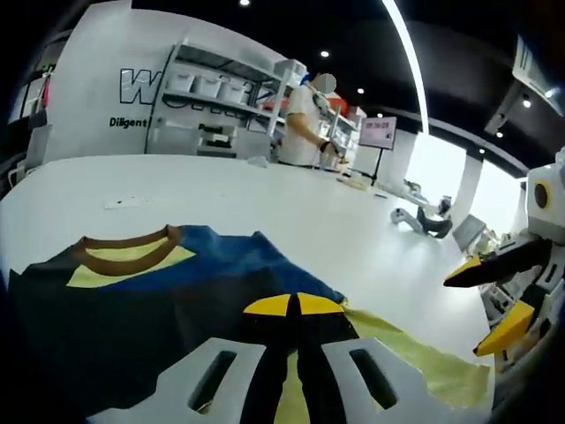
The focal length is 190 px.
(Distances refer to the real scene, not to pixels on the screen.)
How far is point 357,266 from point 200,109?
2.71m

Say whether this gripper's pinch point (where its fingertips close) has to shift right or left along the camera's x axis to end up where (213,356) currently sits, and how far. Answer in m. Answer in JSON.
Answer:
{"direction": "left", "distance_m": 0.022}

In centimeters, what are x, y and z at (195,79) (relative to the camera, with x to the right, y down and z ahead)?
(-99.4, -143.9, 147.9)

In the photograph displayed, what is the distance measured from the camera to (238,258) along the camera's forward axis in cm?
19.6

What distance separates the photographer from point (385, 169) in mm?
4858

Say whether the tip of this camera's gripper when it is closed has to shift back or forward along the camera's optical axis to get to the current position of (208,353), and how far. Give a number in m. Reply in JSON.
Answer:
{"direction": "back", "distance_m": 0.078}

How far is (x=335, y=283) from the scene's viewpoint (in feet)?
0.67

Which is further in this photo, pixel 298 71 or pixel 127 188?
pixel 298 71

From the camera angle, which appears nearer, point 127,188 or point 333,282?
point 333,282

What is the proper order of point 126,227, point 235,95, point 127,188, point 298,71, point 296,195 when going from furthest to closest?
point 298,71 → point 235,95 → point 296,195 → point 127,188 → point 126,227

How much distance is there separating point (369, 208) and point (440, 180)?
5.16 m

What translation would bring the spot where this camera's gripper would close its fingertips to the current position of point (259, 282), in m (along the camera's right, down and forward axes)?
(-0.023, 0.016, 0.043)

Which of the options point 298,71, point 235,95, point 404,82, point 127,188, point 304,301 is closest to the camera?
point 304,301

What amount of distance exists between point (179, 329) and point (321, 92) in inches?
64.11

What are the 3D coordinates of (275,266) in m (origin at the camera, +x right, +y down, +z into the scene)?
(-0.012, 0.059, 0.196)

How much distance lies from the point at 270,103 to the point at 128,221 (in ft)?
9.48

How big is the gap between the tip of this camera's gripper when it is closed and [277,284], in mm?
50

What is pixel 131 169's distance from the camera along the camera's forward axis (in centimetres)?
40.9

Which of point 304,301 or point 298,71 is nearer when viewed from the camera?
point 304,301

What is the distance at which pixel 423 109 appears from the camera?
2794 millimetres

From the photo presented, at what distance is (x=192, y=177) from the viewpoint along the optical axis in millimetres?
472

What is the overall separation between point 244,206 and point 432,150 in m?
5.87

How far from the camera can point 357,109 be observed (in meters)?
4.40

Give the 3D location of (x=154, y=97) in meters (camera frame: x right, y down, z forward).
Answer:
(-1.640, -1.414, 1.565)

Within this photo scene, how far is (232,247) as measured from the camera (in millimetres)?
214

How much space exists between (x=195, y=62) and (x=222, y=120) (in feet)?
3.38

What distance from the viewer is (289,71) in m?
2.11
